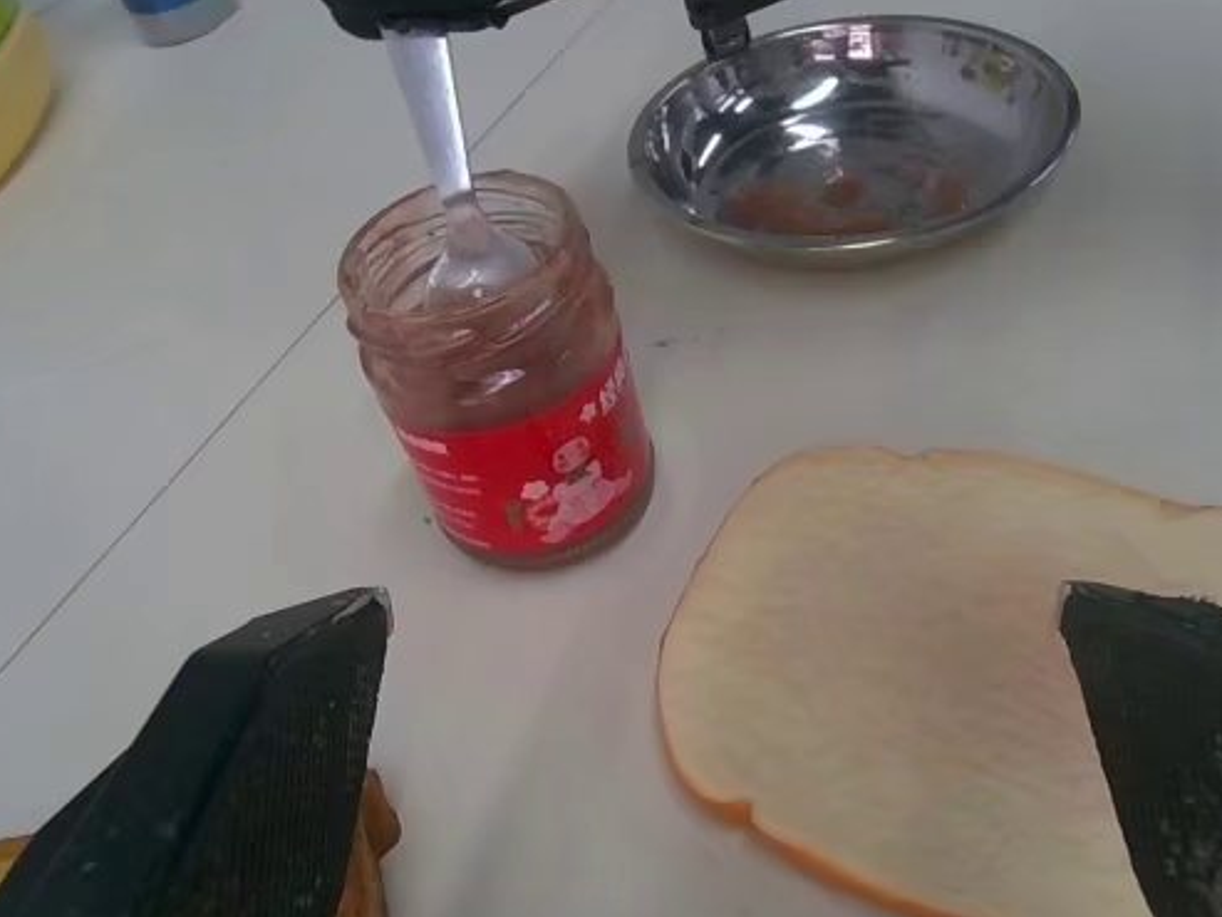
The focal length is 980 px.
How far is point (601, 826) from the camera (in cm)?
19.6
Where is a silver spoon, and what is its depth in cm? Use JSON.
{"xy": [482, 258], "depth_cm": 19.9}
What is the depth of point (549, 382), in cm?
20.2
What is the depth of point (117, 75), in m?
0.519
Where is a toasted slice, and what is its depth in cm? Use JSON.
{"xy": [868, 687], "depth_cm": 19.4}
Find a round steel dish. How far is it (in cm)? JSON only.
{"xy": [856, 140], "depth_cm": 33.8}
